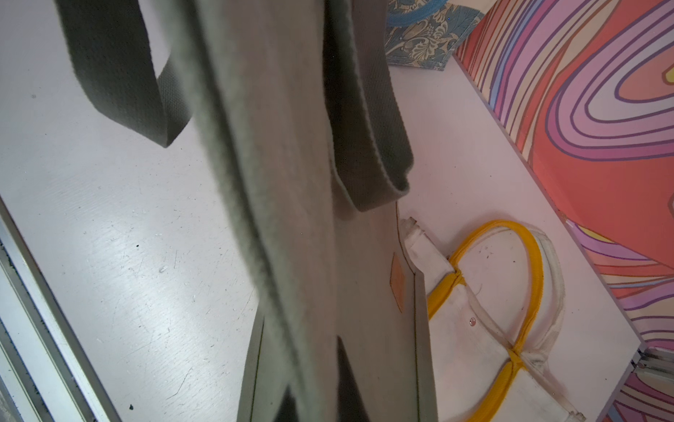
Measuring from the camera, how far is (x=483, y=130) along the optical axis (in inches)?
19.47

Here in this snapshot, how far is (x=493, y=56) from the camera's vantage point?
0.483 m

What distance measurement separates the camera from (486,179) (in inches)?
18.50

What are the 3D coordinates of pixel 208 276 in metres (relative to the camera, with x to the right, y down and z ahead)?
(-0.167, 0.078, 0.307)

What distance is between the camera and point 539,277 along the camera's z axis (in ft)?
1.466

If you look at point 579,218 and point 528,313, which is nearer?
point 528,313

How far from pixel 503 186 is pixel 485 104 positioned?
171 mm

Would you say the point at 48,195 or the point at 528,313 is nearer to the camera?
the point at 48,195

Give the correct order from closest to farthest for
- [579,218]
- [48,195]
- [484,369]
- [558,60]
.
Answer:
[48,195] < [484,369] < [558,60] < [579,218]

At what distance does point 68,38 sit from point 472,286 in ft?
1.583

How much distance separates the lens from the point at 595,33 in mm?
378

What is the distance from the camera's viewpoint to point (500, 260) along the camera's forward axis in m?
0.438

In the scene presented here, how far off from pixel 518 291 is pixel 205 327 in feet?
1.623

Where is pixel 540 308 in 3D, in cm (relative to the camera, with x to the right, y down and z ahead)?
(35.0, 15.7, 44.0)

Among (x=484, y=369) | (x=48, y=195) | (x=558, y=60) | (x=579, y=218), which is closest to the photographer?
(x=48, y=195)

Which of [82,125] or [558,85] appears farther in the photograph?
[558,85]

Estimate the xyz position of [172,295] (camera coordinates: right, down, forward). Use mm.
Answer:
(-206, 98, 292)

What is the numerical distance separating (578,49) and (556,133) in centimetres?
12.4

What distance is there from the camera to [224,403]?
28.6 centimetres

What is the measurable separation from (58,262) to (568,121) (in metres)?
0.775

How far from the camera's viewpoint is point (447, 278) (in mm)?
371

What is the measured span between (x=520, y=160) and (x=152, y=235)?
641 millimetres

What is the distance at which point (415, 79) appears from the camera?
471 mm
